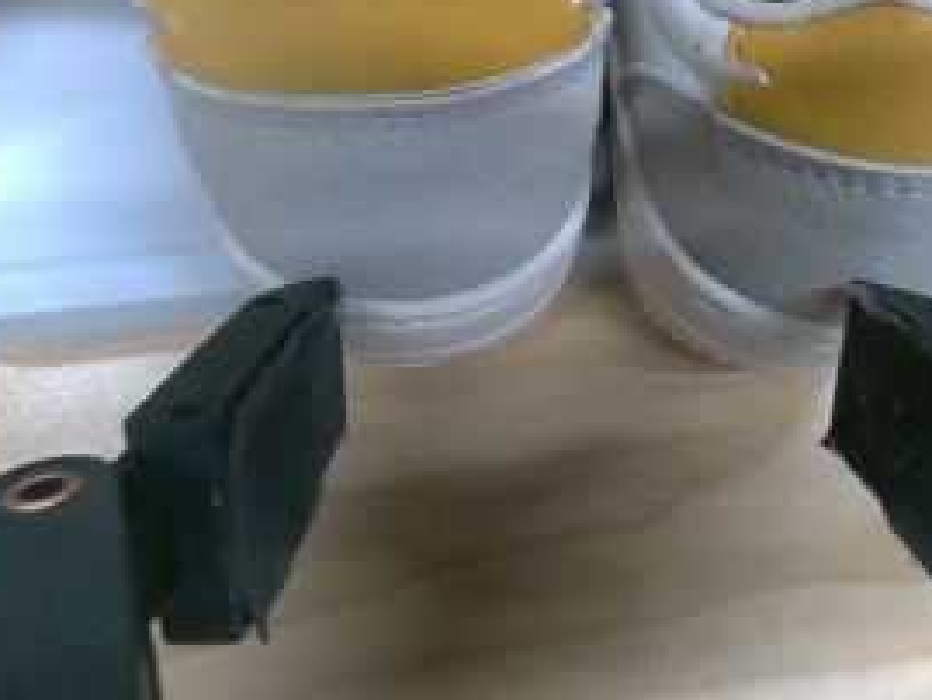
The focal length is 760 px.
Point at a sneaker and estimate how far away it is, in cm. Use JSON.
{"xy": [375, 1], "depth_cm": 6.6}
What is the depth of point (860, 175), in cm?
8.2
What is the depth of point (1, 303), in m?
0.125
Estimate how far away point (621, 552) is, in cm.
12.7
